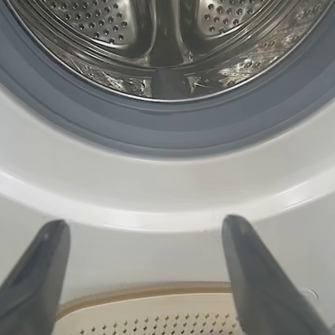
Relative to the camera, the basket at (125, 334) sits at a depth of 43 centimeters.
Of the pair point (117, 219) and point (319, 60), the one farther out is point (117, 219).
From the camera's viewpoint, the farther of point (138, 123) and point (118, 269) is point (118, 269).
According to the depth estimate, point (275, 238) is 39 centimeters from the camera.
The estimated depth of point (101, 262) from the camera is 39 centimeters.
